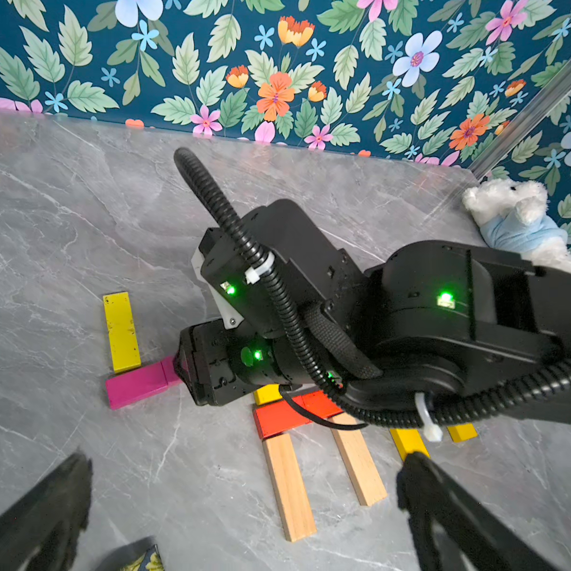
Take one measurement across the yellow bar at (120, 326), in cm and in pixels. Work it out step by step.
Actual size: about 8.9 cm
Edges: (115, 293), (128, 370)
Size in pixels = sqrt((128 - 115)^2 + (370 - 293)^2) = 78 px
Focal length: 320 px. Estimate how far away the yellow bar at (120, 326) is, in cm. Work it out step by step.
Distance from the camera = focal length * actual size / size in pixels = 320 * 8.9 / 78 = 36.5 cm
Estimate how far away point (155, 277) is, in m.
0.426
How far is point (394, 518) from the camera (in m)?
0.355
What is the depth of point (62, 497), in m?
0.072
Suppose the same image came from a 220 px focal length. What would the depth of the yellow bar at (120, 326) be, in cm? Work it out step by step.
Distance from the camera = focal length * actual size / size in pixels = 220 * 8.9 / 78 = 25.1 cm
